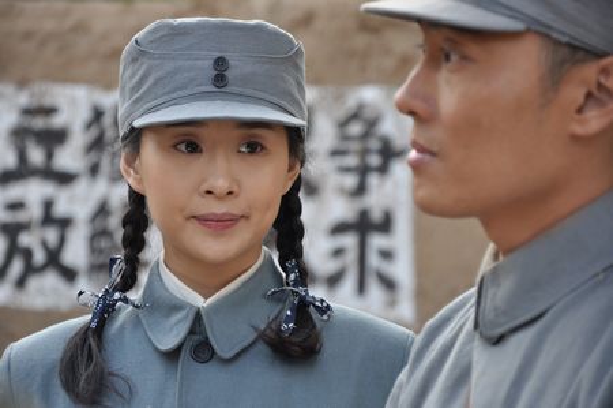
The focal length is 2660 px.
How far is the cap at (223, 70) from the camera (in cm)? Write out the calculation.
Edge pixels: (118, 79), (305, 70)
Real span ~ 18.7 cm
Span in the image = sqrt((305 - 118)**2 + (79 - 70)**2) = 187 px
Distance from the camera = focal length * real span / span in the image = 2660 * 18.7 / 187 = 266.0 cm
